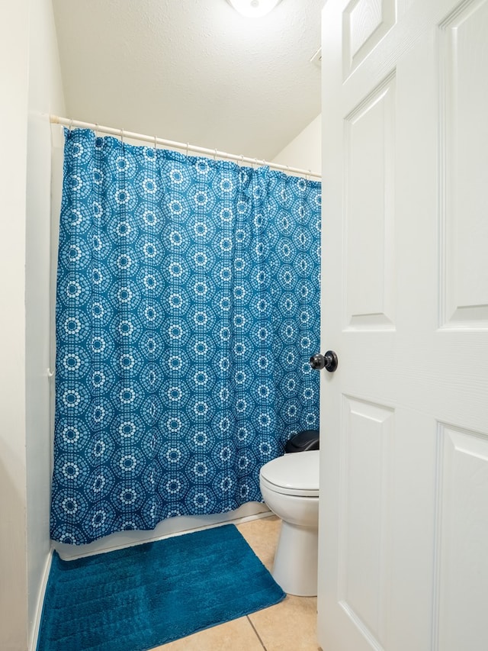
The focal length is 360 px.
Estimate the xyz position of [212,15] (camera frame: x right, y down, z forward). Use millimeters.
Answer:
(-141, -1375, 1589)

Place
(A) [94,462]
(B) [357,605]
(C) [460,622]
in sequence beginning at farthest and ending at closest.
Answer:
1. (A) [94,462]
2. (B) [357,605]
3. (C) [460,622]

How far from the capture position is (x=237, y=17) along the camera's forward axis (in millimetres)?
1606

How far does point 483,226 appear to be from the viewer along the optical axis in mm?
616

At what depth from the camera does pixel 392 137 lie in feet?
2.70

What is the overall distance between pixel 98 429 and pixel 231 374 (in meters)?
0.67

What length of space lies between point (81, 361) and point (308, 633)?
1300 millimetres

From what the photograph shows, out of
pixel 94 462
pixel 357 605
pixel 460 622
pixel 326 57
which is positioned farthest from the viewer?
pixel 94 462

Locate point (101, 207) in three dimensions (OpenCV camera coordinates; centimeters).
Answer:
(-64, -52, 160)

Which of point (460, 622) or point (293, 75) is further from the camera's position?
point (293, 75)

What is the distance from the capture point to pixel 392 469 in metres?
0.80

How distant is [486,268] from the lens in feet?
2.00

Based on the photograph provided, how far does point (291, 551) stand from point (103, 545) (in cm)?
86

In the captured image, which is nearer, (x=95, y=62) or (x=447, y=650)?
(x=447, y=650)

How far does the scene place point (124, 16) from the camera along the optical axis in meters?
1.59

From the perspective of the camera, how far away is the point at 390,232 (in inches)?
32.7

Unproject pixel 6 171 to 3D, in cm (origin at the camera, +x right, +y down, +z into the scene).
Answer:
(-67, -43, 101)

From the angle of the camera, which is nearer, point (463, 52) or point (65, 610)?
point (463, 52)

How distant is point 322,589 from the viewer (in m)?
1.07

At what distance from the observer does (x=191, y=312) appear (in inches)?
68.9

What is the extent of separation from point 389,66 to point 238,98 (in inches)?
61.6

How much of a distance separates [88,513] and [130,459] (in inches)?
10.4

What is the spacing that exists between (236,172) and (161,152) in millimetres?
390
